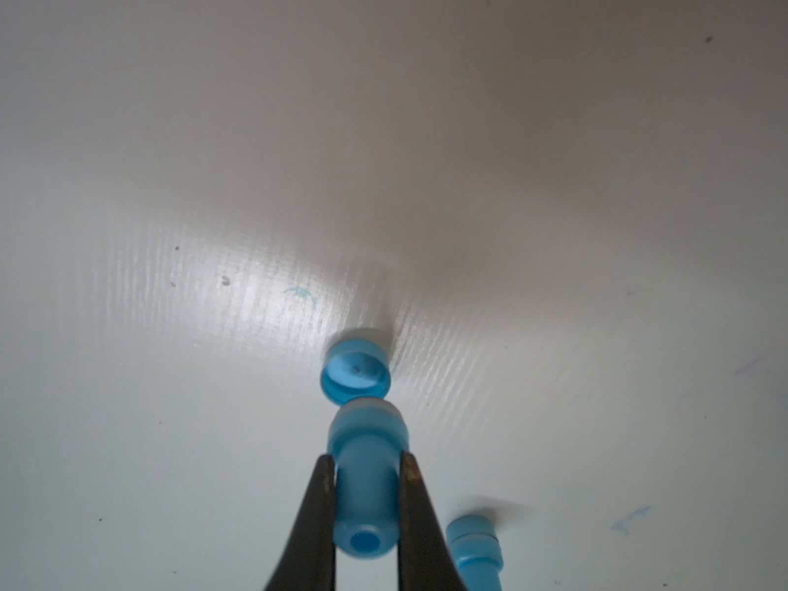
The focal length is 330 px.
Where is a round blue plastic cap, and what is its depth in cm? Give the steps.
Location: (356, 376)
Opposite edges: (320, 377), (387, 365)
Size in the image = √((387 - 320)² + (377 - 365)²) = 68 px
Physical size ≈ 2.4 cm
Depth = focal length · physical size / size in the image = 330 · 2.4 / 68 = 11.6 cm
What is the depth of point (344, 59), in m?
0.086
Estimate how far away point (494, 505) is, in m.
0.167
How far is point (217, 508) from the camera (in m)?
0.158
